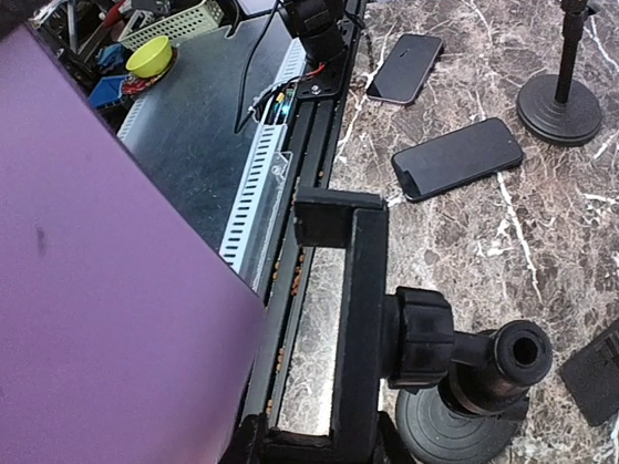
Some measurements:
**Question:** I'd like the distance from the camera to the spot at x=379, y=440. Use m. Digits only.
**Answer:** 0.076

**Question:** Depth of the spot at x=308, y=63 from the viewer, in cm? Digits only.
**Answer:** 56.2

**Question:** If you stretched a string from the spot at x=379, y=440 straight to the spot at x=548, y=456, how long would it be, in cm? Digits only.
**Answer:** 29.7

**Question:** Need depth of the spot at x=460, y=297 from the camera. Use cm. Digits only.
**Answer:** 34.3

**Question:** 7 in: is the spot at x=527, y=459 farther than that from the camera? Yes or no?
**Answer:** Yes

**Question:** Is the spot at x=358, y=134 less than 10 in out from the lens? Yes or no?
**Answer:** No

